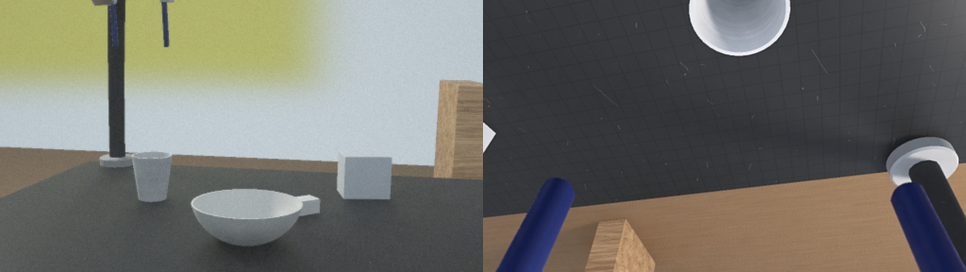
What's the z-distance of point [708, 69] from the camera?
449 millimeters

Does the camera see point [784, 51] from a shorter distance than point [732, 14]?
No

For this image, determine the depth of point [571, 269].
2412 millimeters

Next, the distance between point [784, 51] and point [796, 26].
33 millimeters

Is point [796, 26] set back farther from the camera than point [880, 148]?
No

What's the depth of point [948, 82] in this frame?
456 millimeters

